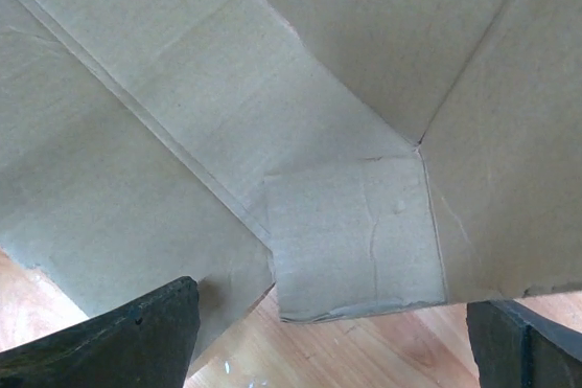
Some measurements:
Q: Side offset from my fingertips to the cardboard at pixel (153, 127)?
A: left by 0.068 m
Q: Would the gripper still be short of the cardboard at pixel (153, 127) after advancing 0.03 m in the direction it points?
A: yes
